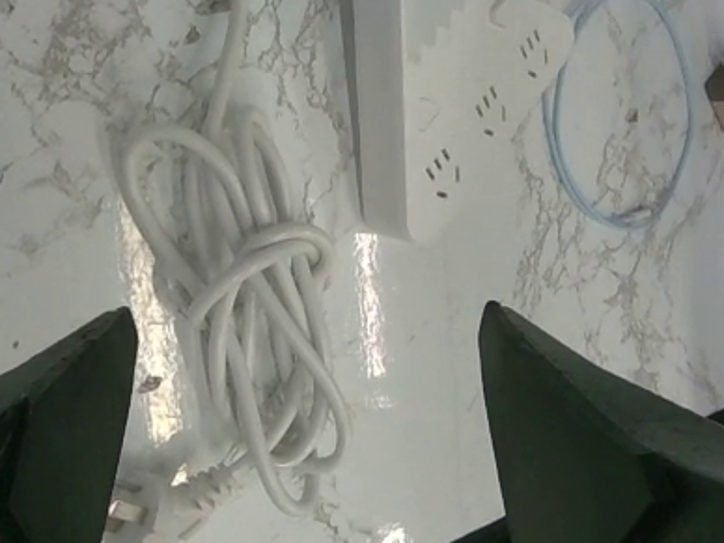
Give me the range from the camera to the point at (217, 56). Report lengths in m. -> 0.309 meters
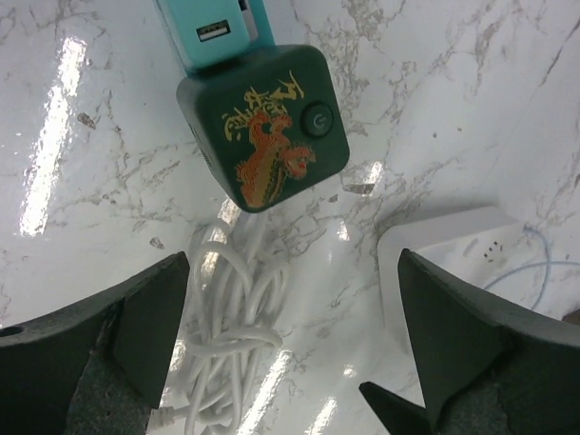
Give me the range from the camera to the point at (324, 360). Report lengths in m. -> 0.344 meters
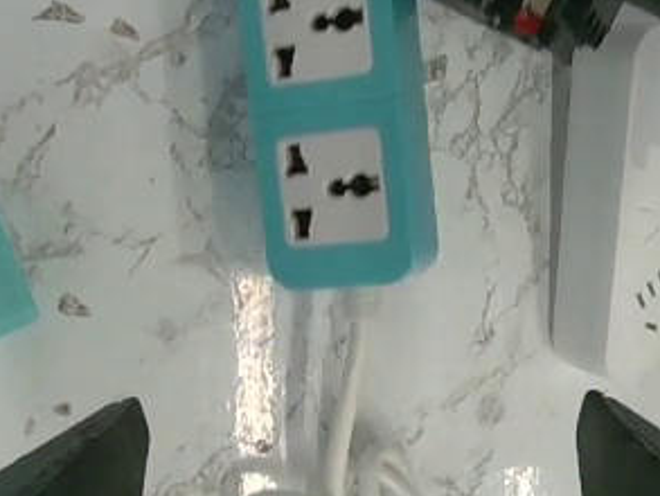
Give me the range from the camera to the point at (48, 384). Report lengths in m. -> 0.287 meters
